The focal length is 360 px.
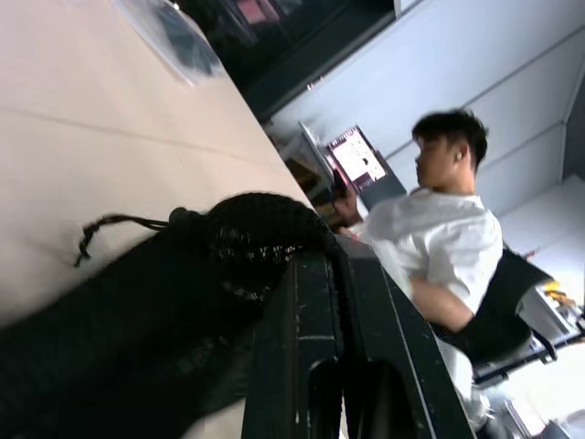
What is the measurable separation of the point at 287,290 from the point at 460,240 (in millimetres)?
950

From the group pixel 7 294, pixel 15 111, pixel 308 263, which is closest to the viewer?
pixel 308 263

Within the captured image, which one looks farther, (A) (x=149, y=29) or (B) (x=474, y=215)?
(B) (x=474, y=215)

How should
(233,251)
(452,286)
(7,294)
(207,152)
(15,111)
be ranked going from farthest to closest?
(452,286) > (207,152) > (15,111) > (7,294) > (233,251)

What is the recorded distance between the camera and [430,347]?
6.1cm

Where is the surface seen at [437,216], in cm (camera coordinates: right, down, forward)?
(37.9, -1.3, 95.7)

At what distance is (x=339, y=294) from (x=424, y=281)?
0.917 m

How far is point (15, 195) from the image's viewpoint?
182 mm

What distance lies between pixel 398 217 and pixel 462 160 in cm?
23.0

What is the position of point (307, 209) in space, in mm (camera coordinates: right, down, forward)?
(4, -3, 97)

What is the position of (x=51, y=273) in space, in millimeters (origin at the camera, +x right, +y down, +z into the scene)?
(-119, 26, 175)

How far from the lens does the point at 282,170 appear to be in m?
0.740

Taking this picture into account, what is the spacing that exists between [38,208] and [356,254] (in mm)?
185

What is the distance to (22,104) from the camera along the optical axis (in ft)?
0.732

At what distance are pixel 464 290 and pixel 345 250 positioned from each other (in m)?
0.907

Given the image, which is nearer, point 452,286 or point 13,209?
point 13,209

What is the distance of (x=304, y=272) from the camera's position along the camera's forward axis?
0.074 metres

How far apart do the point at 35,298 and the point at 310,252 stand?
0.481 ft

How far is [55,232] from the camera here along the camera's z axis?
0.620 feet

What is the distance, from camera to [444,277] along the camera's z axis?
899mm

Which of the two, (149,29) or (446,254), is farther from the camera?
(446,254)

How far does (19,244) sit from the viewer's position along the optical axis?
170 mm

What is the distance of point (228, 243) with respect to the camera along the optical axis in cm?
10.1
